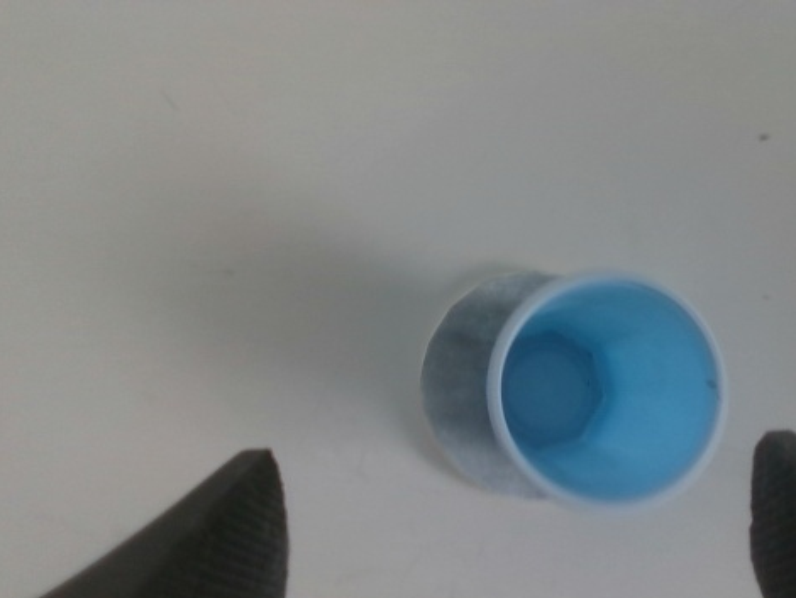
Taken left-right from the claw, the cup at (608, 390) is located 3.7 cm right.
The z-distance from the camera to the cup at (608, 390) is 28.4 cm.
